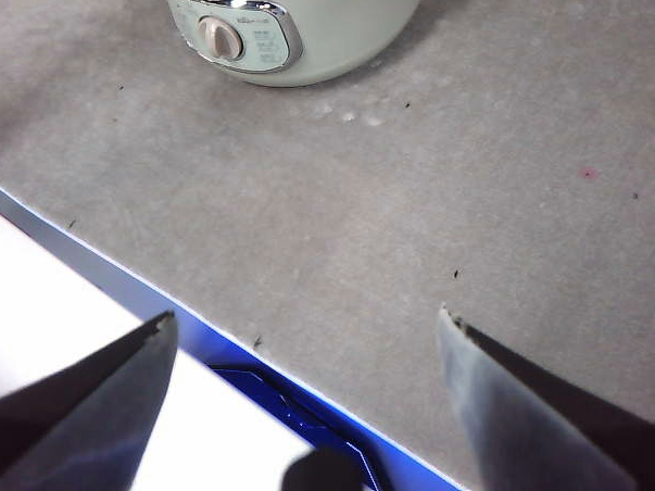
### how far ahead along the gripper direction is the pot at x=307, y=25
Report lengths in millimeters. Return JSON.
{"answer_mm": 306}

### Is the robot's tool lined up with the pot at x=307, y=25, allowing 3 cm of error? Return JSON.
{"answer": false}

